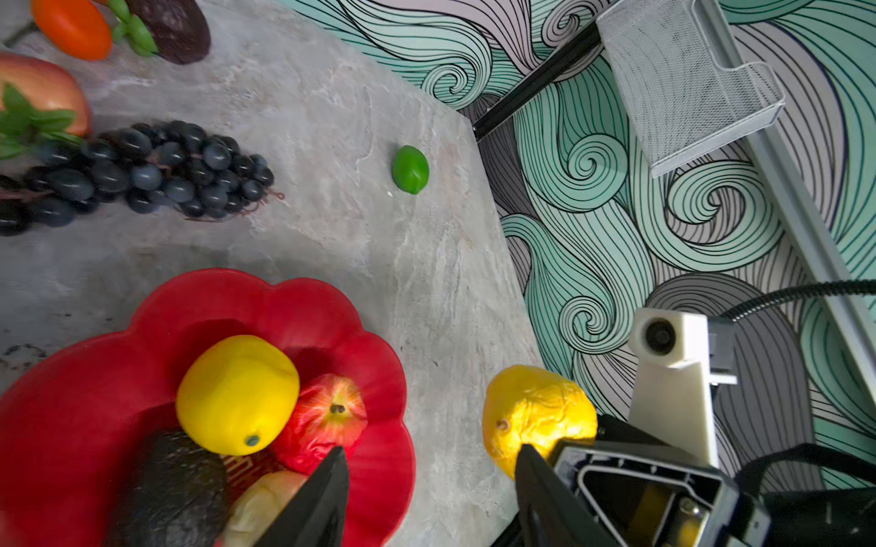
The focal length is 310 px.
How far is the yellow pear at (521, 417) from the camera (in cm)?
14.5
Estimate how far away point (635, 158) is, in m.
0.575
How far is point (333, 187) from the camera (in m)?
0.383
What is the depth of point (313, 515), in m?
0.065
